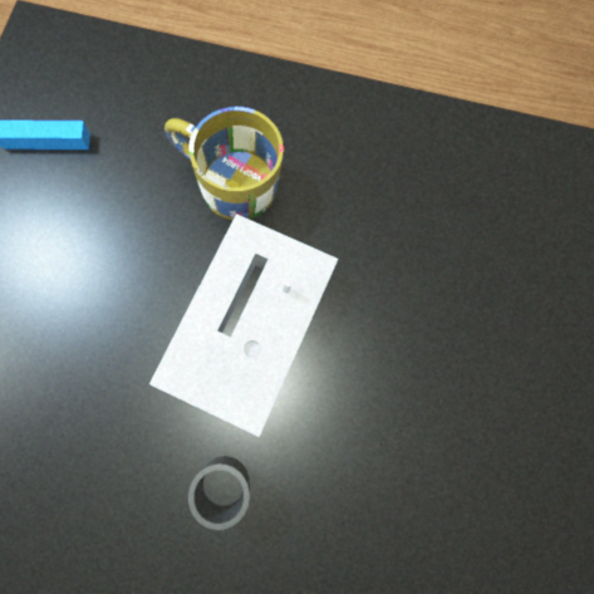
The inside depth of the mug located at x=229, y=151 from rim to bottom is 0.058 metres.
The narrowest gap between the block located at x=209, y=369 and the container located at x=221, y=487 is 0.024 metres.
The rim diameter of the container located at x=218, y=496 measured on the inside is 0.033 metres.
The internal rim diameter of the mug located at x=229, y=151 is 0.066 metres.
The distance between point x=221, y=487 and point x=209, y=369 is 0.094 metres.
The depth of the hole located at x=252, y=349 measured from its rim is 0.007 metres.
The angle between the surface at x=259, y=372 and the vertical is 90°.
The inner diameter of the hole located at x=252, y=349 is 0.014 metres.
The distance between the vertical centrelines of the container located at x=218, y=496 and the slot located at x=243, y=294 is 0.143 metres.
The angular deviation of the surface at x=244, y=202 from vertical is 2°.
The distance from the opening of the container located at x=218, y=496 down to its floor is 0.051 metres.
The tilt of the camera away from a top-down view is 14°.
